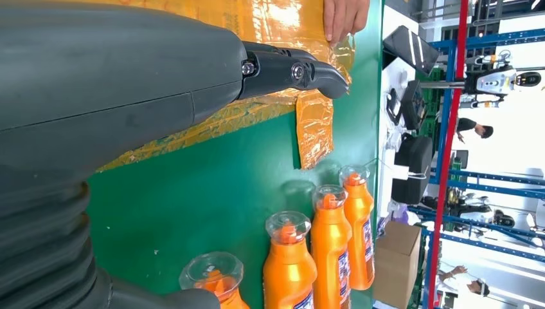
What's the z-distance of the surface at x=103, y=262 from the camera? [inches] ~8.2 inches.
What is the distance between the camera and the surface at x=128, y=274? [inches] ~8.9 inches.
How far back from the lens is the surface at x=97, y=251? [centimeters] ~20.3 centimeters.
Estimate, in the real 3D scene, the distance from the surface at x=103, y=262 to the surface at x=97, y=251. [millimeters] ~11 millimeters.
